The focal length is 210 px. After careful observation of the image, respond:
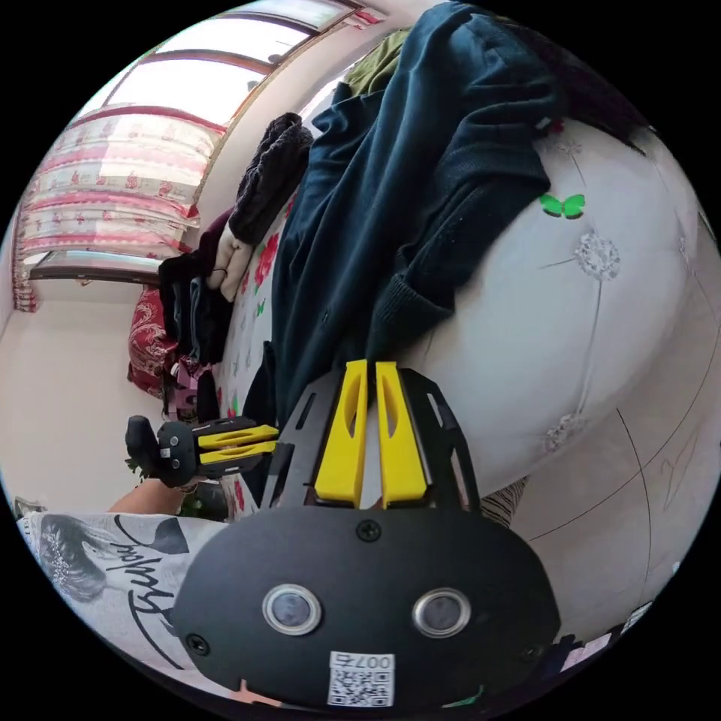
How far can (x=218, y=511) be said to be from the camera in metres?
0.693

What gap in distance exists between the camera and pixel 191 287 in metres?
0.613

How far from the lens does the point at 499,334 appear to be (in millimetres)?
130

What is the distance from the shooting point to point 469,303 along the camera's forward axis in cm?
14.7

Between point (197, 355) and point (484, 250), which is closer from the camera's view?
point (484, 250)

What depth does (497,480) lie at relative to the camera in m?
0.126

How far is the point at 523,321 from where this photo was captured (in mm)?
118

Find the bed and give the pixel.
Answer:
(571, 323)

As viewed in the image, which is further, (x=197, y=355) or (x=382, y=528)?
(x=197, y=355)

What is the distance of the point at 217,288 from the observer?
2.356ft

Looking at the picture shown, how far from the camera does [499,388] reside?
12.9cm

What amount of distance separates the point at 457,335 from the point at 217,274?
2.846 feet

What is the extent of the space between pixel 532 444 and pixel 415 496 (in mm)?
120

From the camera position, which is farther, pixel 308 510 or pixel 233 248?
pixel 233 248

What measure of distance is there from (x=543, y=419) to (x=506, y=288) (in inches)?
3.83

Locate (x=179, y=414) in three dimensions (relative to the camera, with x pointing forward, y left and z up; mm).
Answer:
(1095, 1199, -329)

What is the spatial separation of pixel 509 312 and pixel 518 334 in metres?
0.017

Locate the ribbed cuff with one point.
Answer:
(394, 308)

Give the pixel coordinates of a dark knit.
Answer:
[270,180]

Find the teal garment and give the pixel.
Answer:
(390, 188)

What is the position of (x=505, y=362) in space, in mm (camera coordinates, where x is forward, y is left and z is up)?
(126, -104, 3)
